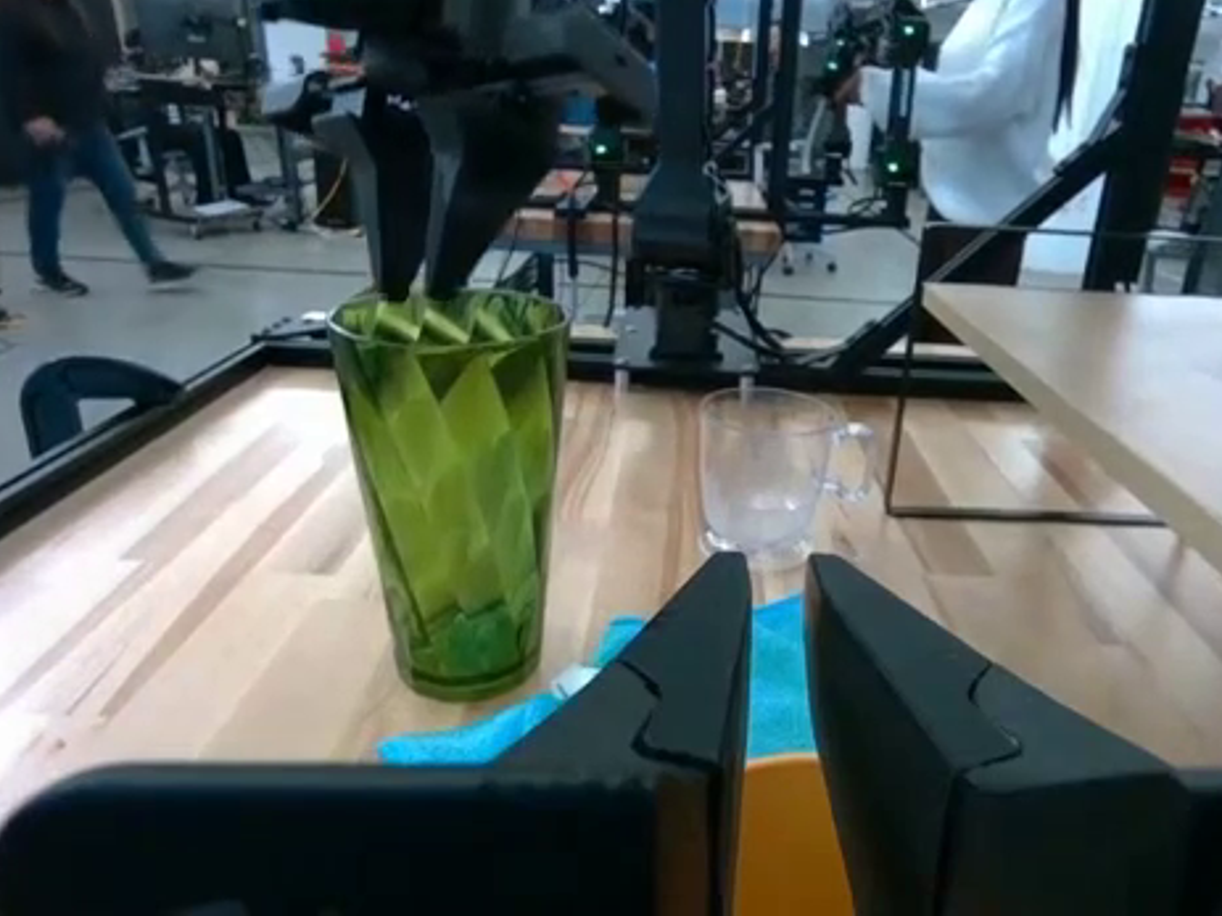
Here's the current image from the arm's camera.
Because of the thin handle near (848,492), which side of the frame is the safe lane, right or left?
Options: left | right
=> left
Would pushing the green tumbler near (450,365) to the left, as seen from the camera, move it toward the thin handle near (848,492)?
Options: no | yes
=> no
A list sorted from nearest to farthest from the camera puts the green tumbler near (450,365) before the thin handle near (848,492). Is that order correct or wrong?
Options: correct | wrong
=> correct
